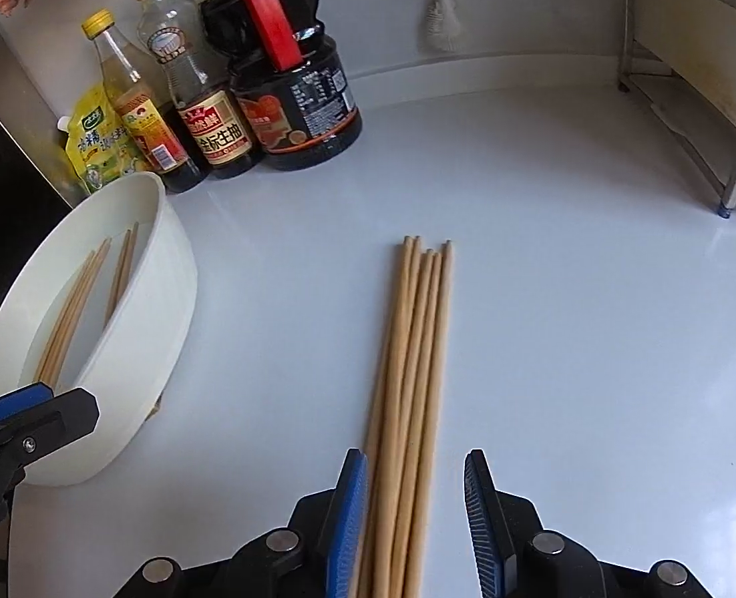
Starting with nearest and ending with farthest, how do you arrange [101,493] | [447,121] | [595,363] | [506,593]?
1. [506,593]
2. [595,363]
3. [101,493]
4. [447,121]

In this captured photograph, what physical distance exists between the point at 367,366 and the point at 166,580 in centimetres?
17.8

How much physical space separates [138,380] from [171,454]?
0.053m

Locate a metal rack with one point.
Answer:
[713, 83]

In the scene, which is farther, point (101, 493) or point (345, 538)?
point (101, 493)

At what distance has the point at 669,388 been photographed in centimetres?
17.0

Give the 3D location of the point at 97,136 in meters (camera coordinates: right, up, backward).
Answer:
(-0.348, 0.223, -0.415)

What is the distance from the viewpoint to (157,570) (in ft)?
0.198

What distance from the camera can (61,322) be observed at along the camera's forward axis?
0.331 meters

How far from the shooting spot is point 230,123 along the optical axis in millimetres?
365

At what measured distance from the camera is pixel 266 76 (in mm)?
300

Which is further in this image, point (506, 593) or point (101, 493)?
point (101, 493)

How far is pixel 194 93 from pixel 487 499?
1.315 feet

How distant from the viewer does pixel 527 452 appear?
17.7cm

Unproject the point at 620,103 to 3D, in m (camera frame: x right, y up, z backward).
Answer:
(0.246, 0.216, -0.331)

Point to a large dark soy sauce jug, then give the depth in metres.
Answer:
(292,83), 0.305 metres

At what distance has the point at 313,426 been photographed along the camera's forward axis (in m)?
0.219

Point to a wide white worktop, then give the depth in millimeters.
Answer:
(613,316), 204 millimeters

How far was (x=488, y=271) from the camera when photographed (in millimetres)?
246

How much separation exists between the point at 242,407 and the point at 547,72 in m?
0.423
